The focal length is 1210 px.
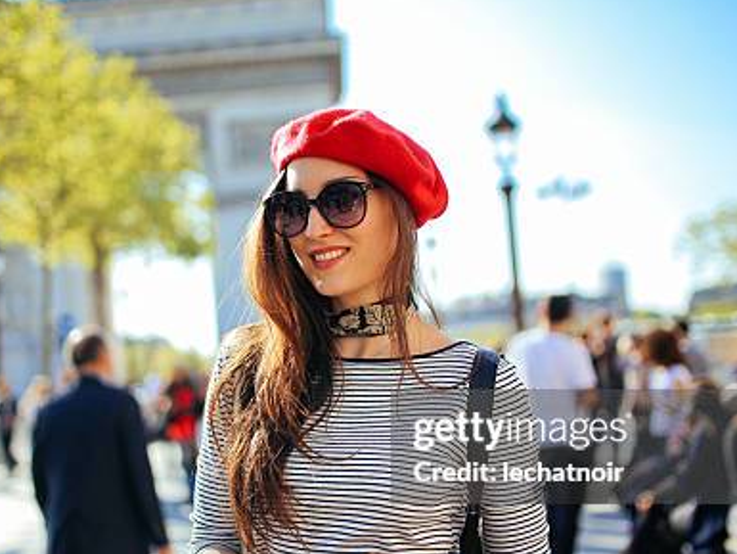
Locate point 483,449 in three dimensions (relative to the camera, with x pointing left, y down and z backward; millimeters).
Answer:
(-178, 268, -1894)

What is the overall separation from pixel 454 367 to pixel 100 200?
92.2ft

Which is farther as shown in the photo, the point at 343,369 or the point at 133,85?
the point at 133,85

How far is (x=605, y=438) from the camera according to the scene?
114 inches

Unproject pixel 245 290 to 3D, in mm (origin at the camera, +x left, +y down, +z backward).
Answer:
(222, 24, -2195)

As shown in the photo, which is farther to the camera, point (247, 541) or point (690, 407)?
point (690, 407)

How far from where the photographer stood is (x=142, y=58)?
4659 centimetres

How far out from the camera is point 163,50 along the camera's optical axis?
1843 inches

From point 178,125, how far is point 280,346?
114 feet

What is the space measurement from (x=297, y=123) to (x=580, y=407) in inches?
61.7

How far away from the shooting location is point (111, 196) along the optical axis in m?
29.8

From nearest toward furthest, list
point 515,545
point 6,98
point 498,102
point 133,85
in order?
1. point 515,545
2. point 498,102
3. point 6,98
4. point 133,85

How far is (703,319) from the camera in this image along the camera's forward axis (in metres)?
37.3

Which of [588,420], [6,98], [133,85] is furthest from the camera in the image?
[133,85]

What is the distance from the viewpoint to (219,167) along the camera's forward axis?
45.5 meters

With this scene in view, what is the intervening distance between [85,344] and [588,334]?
25.5 feet

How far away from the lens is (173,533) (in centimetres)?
1154

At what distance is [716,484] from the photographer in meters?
6.53

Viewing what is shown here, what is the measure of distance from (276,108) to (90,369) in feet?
135

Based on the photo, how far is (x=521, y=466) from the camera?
6.27 feet

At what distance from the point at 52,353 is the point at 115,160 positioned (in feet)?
32.1

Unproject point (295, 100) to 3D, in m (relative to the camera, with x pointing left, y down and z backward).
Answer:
(2.77, -6.68, -46.22)

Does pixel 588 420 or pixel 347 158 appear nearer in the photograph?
pixel 347 158
